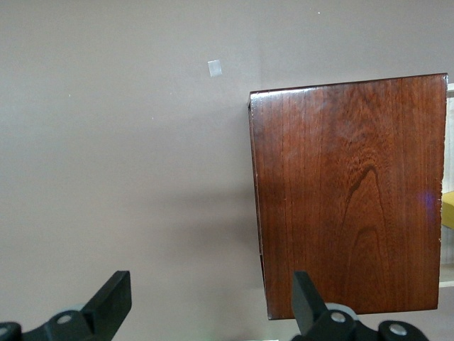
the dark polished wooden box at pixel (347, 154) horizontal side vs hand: Right.
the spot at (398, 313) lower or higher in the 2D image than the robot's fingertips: Lower.
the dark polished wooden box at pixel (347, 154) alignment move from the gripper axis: Right by 17 cm, then up by 7 cm.
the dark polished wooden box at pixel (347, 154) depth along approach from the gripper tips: 22 cm.
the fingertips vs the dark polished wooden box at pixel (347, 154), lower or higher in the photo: Lower.
